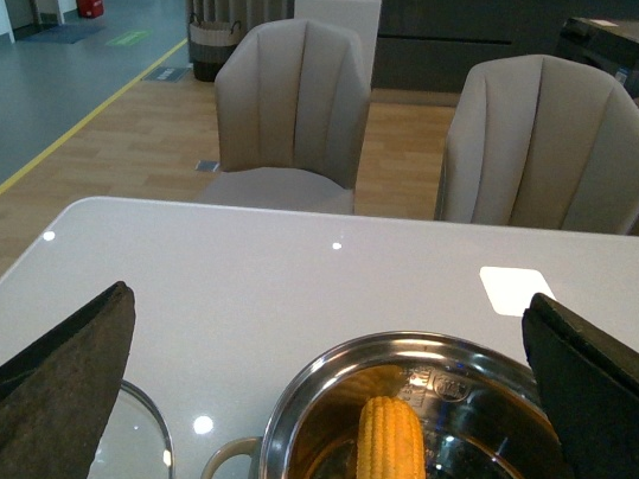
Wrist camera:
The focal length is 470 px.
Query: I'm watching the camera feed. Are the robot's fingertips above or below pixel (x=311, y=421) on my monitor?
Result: Above
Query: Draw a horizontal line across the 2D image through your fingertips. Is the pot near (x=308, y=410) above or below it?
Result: Below
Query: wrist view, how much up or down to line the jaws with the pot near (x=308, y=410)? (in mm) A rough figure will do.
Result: Down 221 millimetres
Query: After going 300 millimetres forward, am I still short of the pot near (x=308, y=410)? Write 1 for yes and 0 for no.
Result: 0
